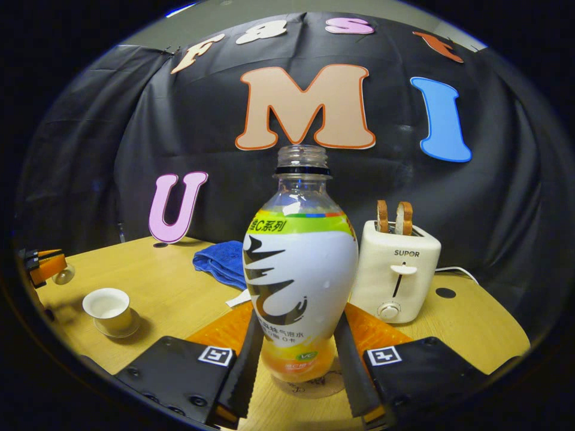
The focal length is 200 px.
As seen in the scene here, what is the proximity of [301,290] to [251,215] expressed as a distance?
1.750 feet

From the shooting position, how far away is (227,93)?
0.525 metres

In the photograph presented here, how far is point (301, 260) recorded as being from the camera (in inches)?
3.13

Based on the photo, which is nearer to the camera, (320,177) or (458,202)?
(320,177)

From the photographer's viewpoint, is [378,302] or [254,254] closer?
[254,254]

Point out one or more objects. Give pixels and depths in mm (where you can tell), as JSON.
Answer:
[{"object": "teacup", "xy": [106, 306]}, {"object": "water bottle", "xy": [301, 281]}, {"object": "toaster", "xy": [398, 269], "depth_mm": 221}, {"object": "towel", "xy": [220, 260], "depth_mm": 440}, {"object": "round coaster", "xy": [307, 387]}]

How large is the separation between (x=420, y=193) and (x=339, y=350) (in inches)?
18.65

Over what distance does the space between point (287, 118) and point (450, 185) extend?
1.597 ft

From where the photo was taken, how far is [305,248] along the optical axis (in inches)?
3.18

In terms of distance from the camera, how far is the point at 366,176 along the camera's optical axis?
0.457 meters

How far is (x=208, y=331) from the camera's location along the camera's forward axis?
0.293ft

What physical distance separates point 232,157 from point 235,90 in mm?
282

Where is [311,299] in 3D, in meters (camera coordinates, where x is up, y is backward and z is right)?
(-0.044, -0.081, 0.010)

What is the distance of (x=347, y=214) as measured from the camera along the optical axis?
0.500 metres

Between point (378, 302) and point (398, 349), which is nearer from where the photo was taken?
point (398, 349)

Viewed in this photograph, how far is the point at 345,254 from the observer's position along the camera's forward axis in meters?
0.086

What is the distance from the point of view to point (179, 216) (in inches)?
26.21

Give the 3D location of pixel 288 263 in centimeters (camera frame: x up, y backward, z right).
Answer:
(-2.3, -8.0, 0.0)
